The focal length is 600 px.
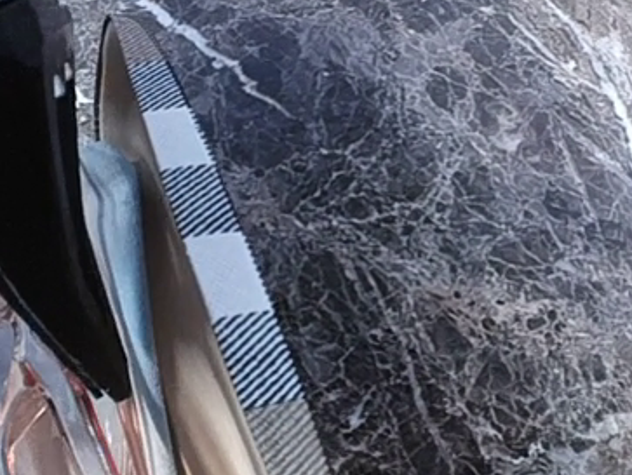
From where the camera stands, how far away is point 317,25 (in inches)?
8.46

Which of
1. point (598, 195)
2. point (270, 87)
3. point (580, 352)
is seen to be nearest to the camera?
point (580, 352)

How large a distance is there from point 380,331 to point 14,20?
125mm

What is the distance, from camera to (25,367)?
130mm

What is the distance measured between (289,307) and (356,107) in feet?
0.24

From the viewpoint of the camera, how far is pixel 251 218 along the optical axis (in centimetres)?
17.9

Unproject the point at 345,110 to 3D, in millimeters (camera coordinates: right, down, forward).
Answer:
(10, -42, 196)

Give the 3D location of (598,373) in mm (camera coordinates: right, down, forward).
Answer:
(79, 38, 152)

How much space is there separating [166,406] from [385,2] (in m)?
0.17

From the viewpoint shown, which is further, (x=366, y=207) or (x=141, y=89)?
(x=366, y=207)

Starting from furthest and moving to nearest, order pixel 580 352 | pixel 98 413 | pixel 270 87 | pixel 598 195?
pixel 270 87 > pixel 598 195 > pixel 580 352 > pixel 98 413

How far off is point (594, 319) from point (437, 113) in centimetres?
8.4

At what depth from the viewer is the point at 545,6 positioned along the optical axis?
21.6 cm

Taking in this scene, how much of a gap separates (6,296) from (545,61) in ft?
0.63

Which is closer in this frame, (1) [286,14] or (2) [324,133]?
(2) [324,133]

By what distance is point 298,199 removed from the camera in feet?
0.60

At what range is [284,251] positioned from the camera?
17.4 centimetres

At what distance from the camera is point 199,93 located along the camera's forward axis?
20.2cm

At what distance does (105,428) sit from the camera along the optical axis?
12.3cm

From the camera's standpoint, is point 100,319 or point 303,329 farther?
point 303,329

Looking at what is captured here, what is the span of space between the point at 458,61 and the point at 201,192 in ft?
0.43

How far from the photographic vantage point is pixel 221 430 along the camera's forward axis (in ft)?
0.33

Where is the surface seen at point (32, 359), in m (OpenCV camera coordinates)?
(-0.069, 0.029, 0.131)
